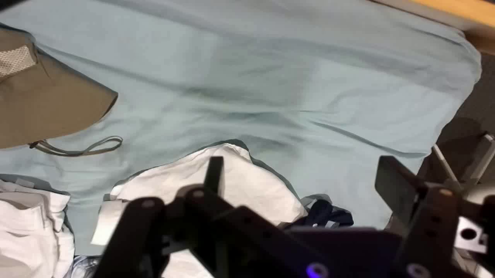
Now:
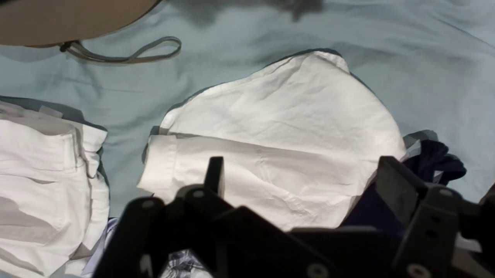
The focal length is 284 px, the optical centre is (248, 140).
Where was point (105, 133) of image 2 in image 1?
[68, 196]
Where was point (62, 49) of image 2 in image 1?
[31, 146]
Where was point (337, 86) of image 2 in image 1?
[241, 169]
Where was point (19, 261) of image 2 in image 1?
out of view
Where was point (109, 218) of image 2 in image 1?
[74, 256]
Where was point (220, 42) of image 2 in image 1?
[151, 139]
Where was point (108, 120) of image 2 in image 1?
[70, 189]
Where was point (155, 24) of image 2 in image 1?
[101, 129]
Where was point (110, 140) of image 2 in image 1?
[73, 201]
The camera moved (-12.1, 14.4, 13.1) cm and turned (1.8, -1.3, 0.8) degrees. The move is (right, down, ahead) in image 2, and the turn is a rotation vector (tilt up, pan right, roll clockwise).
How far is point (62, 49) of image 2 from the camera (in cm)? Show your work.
In image 1: (31, 146)
Lens distortion: small
Without the rotation = (31, 146) rotated by (-1.8, 1.3, -0.8) degrees = (41, 158)
Shift in y = 158 - 49 = 109 px
Pixels from centre = 158 - 140 = 18 px
Depth = (focal length · move down - pixels from centre · move ahead) / shift = (284 · 14.4 - 18 · 13.1) / 109 = (4089.6 - 235.8) / 109 = 3853.8 / 109 = 35.4 cm
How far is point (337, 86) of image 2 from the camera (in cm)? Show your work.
In image 1: (241, 169)
Lens distortion: small
Without the rotation = (241, 169) rotated by (-1.8, 1.3, -0.8) degrees = (248, 178)
Shift in y = 178 - 86 = 92 px
Pixels from centre = 178 - 140 = 38 px
Depth = (focal length · move down - pixels from centre · move ahead) / shift = (284 · 14.4 - 38 · 13.1) / 92 = (4089.6 - 497.8) / 92 = 3591.8 / 92 = 39.0 cm
